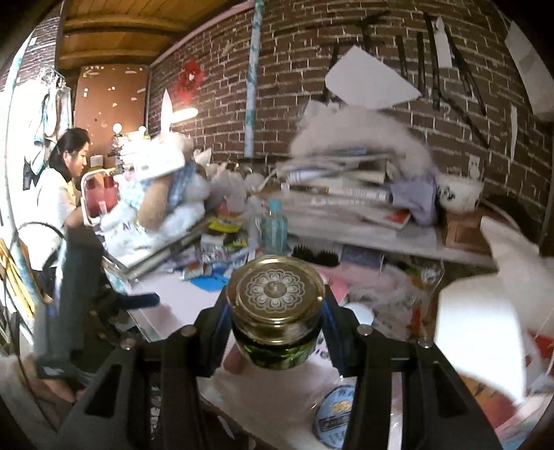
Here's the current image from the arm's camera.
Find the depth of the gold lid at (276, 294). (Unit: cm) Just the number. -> 9.5
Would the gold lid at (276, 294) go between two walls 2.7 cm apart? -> No
